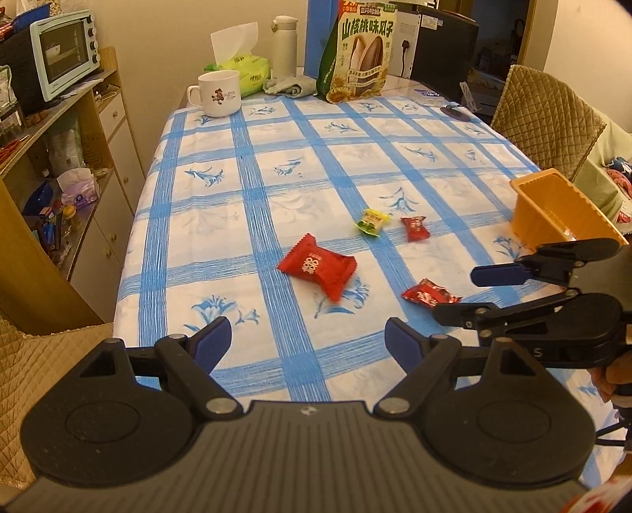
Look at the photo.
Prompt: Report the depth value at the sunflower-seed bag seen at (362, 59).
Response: ~543 mm

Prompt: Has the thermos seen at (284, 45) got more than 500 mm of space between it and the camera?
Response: Yes

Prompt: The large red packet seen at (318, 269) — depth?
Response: ~255 mm

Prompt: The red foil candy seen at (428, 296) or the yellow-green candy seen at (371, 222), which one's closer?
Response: The red foil candy

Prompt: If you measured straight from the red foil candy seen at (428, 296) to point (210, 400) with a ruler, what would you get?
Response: ~231 mm

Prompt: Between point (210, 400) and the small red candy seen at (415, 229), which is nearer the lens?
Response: Point (210, 400)

